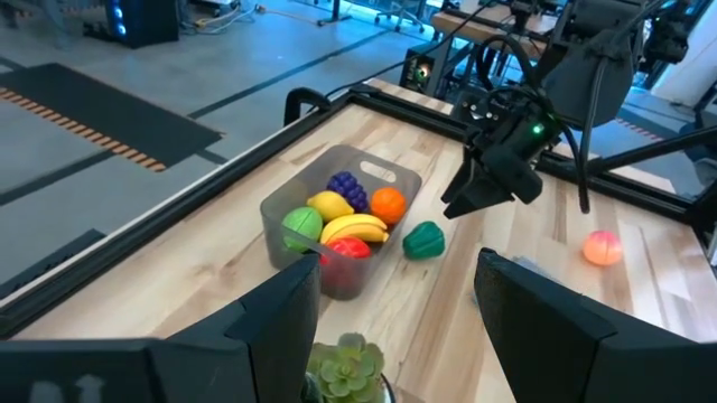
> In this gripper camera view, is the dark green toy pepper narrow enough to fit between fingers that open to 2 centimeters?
nope
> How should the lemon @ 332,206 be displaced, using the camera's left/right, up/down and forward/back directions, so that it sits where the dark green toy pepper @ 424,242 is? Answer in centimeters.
11.9 centimeters to the right, 4.6 centimeters down, 1.6 centimeters back
